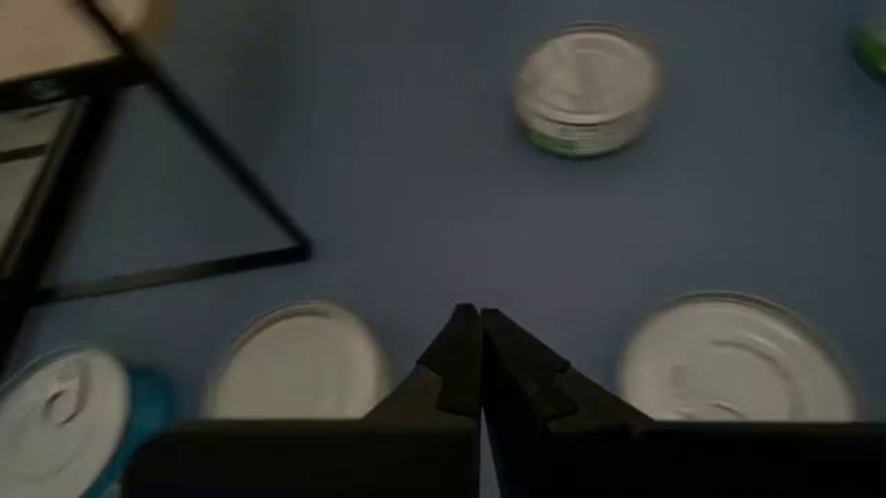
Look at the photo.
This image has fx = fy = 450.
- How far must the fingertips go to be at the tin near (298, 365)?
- Distance from the claw tips to the tin near (298, 365) is estimated at 13.2 cm.
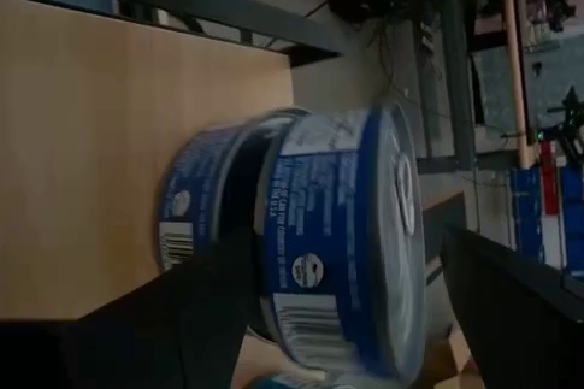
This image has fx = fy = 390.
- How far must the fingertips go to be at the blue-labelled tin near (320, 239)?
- Distance from the claw tips to the blue-labelled tin near (320, 239) is estimated at 1.3 cm.
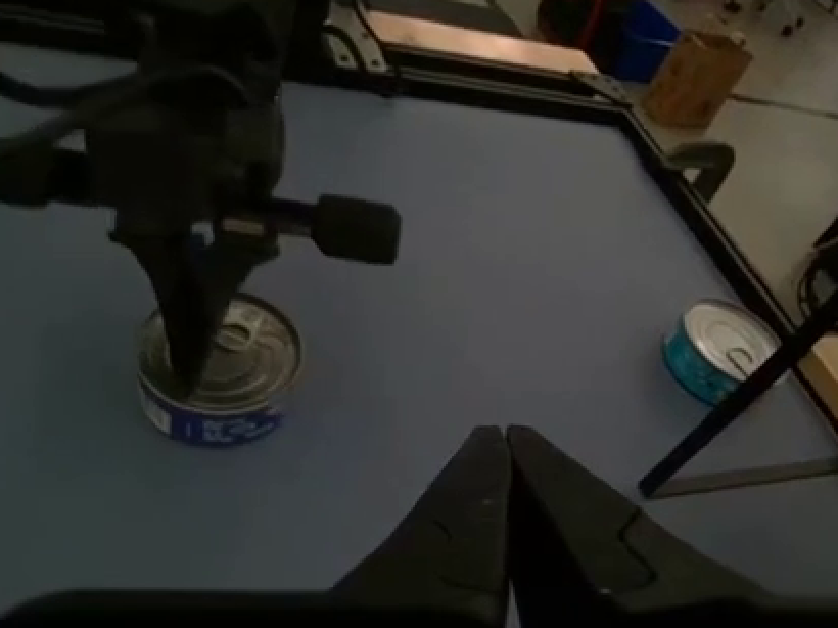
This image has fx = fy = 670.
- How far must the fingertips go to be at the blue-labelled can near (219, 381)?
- Distance from the claw tips to the blue-labelled can near (219, 381) is estimated at 26.1 cm.
